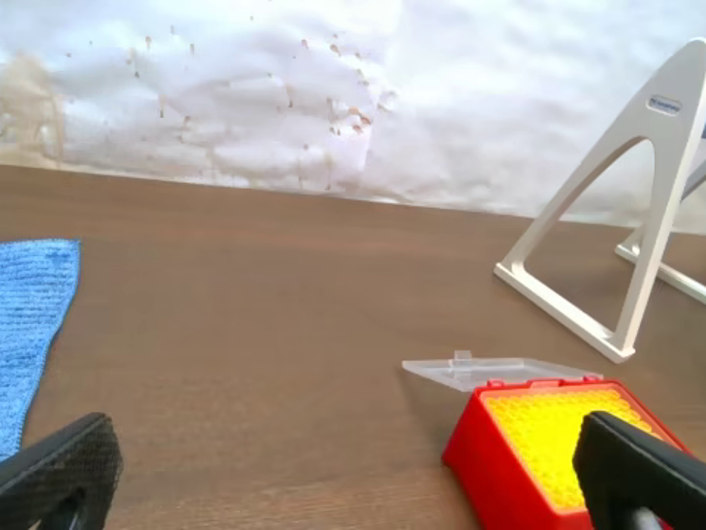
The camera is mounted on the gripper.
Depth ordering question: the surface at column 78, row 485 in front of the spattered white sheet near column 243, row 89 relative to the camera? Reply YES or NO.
YES
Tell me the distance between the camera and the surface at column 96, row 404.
0.279 metres
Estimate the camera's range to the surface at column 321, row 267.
0.481 metres
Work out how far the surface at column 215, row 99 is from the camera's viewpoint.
0.543 metres
